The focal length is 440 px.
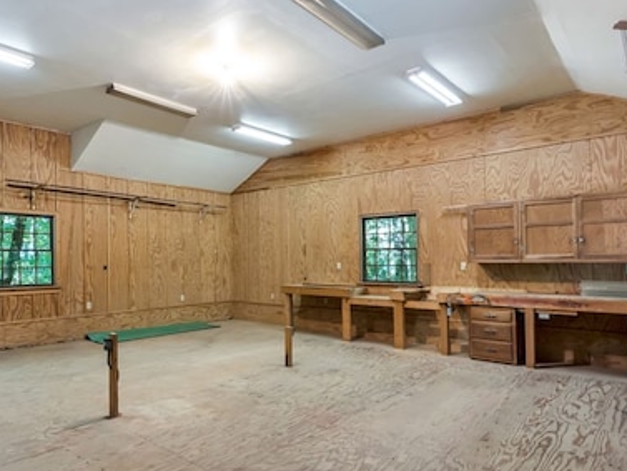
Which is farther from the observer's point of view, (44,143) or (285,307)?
(285,307)

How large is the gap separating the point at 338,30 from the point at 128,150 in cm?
452

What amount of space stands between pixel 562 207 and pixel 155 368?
5183 mm

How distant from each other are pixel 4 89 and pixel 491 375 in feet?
21.3

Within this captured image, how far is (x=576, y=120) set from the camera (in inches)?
225

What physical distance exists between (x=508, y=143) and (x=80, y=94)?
5556 millimetres

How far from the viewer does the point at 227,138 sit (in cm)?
745

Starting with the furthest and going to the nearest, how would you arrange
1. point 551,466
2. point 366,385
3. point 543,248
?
1. point 543,248
2. point 366,385
3. point 551,466

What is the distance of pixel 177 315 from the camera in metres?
8.28

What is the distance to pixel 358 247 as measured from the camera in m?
7.54

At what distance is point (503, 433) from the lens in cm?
333

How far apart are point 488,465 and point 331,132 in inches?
213

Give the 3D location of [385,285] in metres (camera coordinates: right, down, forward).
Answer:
(1.12, 0.81, 7.19)

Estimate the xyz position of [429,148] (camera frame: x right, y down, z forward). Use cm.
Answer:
(171, -129, 681)

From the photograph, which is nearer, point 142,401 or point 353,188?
point 142,401

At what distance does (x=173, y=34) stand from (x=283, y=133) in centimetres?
346

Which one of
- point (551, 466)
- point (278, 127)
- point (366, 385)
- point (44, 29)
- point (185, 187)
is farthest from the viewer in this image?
point (185, 187)

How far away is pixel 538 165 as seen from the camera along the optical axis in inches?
234

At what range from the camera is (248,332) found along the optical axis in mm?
7644

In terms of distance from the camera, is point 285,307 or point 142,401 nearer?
point 142,401

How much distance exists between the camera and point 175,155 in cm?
759

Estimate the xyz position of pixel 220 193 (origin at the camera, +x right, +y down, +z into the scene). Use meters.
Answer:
(-2.03, -0.88, 9.22)

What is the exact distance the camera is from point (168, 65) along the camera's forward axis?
176 inches
